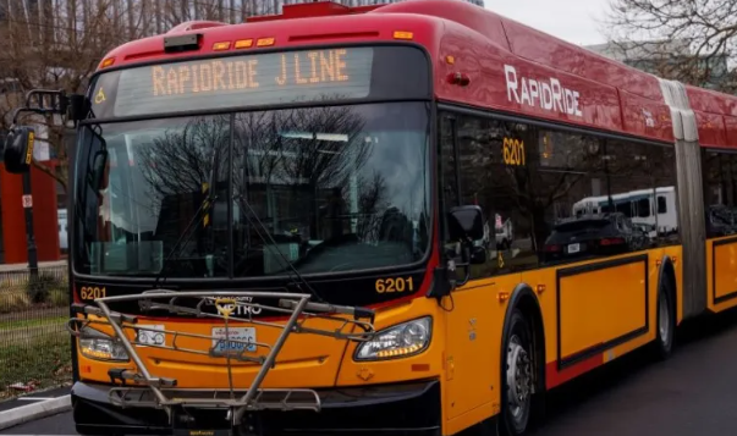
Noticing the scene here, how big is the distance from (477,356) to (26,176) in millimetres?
28624

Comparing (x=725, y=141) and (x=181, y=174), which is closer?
(x=181, y=174)

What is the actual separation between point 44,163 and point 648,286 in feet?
109

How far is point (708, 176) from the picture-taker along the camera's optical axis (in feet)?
51.8

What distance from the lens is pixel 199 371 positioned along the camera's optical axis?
7.25m

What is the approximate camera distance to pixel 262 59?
24.6ft

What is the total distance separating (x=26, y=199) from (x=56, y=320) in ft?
56.2

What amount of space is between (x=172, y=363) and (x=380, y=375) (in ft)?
4.73

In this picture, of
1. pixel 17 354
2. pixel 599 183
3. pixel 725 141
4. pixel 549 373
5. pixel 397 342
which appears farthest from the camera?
pixel 725 141

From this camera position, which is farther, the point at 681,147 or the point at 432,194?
the point at 681,147

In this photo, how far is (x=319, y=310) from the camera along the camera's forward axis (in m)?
6.73

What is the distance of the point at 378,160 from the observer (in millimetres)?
7152

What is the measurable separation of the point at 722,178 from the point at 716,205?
26.6 inches

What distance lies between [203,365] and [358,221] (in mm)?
1392

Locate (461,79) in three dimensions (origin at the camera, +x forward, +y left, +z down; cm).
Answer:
(773, -65, -96)

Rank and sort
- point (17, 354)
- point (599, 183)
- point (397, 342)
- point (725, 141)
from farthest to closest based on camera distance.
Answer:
point (725, 141) > point (17, 354) > point (599, 183) > point (397, 342)

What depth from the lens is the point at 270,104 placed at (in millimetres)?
7320

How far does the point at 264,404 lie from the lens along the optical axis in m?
6.91

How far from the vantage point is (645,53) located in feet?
103

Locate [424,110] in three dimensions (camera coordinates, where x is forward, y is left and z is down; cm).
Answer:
(718, -36, -70)

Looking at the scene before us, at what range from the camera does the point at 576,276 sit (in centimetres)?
1012

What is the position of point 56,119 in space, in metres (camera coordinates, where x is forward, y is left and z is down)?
(30.34, 8.53, -2.71)

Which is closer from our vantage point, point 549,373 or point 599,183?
point 549,373
